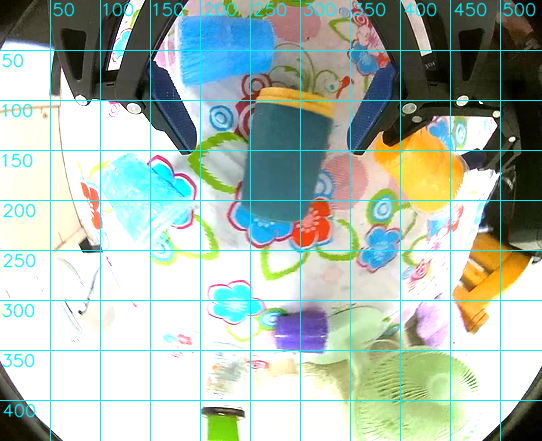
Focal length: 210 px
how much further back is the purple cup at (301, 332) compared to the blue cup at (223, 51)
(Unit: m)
0.130
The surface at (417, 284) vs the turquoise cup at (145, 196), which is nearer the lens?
turquoise cup at (145, 196)
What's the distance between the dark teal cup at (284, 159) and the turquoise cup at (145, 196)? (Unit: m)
0.116
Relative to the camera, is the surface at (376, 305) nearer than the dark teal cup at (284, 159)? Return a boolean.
False
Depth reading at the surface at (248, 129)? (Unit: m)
0.192
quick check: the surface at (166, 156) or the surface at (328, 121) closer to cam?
surface at (328, 121)
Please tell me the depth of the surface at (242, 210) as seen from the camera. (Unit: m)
0.222
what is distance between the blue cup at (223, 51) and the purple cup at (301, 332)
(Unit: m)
0.317
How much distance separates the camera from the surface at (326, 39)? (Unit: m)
0.163
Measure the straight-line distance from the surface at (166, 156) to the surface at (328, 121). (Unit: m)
0.158
